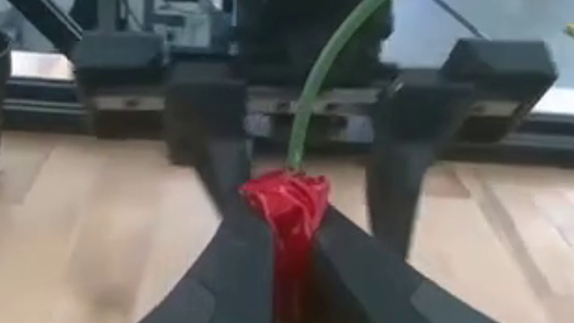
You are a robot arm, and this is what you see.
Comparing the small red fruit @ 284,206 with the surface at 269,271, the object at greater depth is the small red fruit @ 284,206.
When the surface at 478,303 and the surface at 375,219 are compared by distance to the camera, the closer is the surface at 375,219.
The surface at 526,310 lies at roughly thirty-eight centimetres from the camera.
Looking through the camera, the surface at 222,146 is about twenty-two centimetres away.
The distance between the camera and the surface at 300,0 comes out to twenty-one centimetres.
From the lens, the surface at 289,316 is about ten centimetres away.
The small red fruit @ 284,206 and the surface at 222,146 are twelve centimetres apart.
